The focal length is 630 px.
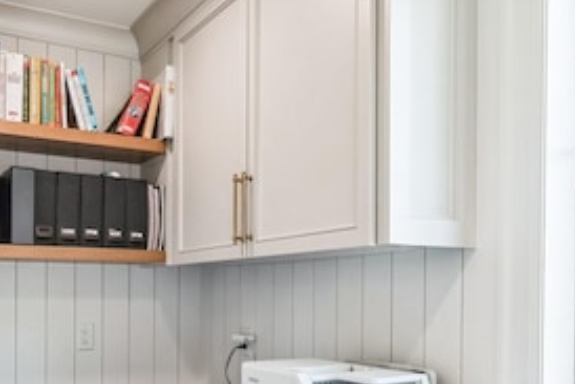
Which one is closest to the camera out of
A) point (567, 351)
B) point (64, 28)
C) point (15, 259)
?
point (567, 351)

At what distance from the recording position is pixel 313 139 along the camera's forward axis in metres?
1.81

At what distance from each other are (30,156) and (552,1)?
1.94 meters

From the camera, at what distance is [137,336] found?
8.88 ft

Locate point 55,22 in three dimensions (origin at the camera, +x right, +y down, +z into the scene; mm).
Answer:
(-980, -704, 2632)

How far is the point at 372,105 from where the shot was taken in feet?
5.40

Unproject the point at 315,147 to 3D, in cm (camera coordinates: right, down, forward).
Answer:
(7, -11, 180)

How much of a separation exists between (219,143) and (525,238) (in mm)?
1066

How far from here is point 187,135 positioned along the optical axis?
8.05ft

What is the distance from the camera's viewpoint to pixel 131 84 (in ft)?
9.36

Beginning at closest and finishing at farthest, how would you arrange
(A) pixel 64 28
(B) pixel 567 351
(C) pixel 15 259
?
(B) pixel 567 351, (C) pixel 15 259, (A) pixel 64 28

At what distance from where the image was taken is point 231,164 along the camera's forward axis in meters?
2.16

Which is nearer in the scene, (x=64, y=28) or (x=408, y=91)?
(x=408, y=91)

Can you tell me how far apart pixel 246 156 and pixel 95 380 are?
4.15 feet

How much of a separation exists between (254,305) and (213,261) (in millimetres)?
390

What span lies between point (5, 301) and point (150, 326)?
65 cm

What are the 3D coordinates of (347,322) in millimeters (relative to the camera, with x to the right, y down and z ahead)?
(191, 439, 2093)

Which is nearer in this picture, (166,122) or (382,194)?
(382,194)

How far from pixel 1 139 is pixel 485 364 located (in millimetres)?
1865

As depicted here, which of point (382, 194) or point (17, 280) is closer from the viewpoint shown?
point (382, 194)

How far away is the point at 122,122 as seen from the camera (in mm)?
2544

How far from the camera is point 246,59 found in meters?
2.11

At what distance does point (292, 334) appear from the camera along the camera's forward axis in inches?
91.4
